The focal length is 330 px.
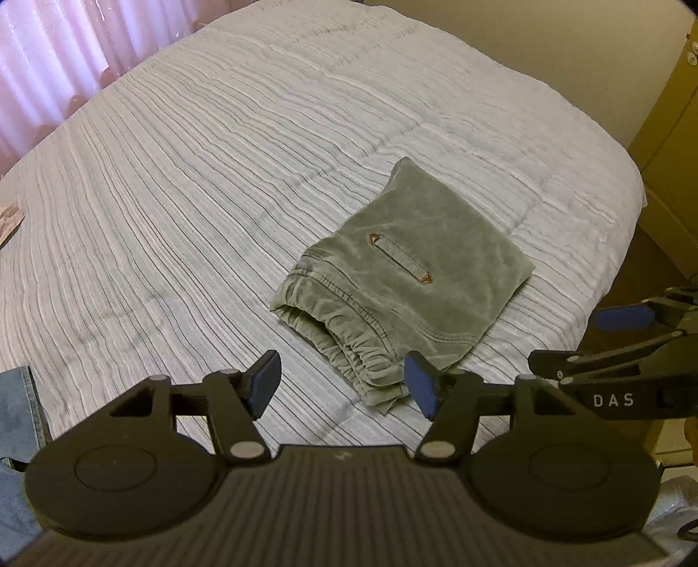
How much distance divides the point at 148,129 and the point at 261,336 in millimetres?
602

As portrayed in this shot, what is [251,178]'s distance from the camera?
515 millimetres

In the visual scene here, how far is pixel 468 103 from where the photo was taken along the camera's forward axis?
1.913 ft

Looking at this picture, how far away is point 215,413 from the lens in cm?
7.6

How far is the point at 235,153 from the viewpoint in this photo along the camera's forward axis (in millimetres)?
542

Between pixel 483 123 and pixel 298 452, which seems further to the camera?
pixel 483 123

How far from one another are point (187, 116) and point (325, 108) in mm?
323

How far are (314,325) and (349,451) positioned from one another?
12.86 inches

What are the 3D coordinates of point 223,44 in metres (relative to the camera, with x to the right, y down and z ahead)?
(-0.364, -0.727, 0.720)

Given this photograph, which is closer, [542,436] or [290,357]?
[542,436]

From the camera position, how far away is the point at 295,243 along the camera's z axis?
0.46 m

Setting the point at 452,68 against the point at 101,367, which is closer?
the point at 101,367

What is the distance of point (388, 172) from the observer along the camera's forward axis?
19.93 inches

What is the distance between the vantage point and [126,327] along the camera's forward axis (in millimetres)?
413

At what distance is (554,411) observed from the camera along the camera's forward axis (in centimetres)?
7.2

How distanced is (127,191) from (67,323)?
0.29m

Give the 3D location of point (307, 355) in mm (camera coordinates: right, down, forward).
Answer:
(-45, 82, 386)

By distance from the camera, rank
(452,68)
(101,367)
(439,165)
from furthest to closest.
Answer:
(452,68) → (439,165) → (101,367)

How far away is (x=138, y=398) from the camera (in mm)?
76

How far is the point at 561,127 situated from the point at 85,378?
104.7cm

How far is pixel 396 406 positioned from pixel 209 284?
0.998 ft

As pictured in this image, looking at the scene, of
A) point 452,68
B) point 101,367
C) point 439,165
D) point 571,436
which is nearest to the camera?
point 571,436

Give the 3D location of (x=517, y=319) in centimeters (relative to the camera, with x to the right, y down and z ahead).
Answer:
(22.9, 4.2, 38.7)
